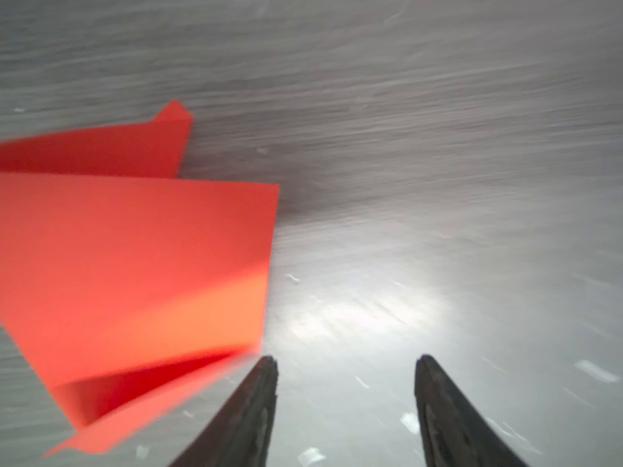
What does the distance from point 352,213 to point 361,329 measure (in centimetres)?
7.1

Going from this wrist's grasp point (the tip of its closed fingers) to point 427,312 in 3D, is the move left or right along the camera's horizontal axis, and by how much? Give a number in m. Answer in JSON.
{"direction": "right", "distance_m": 0.064}

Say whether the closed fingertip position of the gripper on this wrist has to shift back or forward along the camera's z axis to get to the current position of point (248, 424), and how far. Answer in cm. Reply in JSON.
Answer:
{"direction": "back", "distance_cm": 2.1}

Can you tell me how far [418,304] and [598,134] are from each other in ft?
0.467

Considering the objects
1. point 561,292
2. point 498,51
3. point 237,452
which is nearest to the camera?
point 237,452

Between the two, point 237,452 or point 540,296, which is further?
point 540,296

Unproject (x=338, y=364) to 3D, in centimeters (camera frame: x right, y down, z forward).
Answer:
(1.9, 8.0, 17.3)

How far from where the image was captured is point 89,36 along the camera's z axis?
137mm

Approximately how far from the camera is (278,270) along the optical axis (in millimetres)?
160

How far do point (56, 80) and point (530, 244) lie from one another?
274mm

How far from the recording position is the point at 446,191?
0.472 feet

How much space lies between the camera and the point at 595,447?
7.10 inches

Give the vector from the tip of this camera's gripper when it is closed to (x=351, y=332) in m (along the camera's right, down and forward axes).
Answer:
(0.015, 0.011, 0.072)

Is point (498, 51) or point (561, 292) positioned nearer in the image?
point (498, 51)

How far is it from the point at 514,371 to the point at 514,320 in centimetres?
3.7

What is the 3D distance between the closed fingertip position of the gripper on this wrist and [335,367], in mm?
86

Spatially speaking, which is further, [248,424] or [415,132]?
[415,132]

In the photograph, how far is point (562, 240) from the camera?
0.480ft

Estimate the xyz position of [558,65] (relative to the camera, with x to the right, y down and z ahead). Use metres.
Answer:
(0.137, -0.087, 0.125)

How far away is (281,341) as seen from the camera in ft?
0.561

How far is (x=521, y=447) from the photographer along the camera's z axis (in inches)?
7.19

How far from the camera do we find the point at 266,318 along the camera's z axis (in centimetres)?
16.8

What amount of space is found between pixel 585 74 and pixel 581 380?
19.2cm

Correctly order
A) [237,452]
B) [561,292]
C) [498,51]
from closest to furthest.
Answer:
[237,452]
[498,51]
[561,292]

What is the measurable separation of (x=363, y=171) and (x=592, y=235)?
0.153 m

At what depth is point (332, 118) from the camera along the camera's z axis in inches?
5.46

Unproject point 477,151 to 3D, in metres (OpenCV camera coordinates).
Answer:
(0.096, -0.044, 0.138)
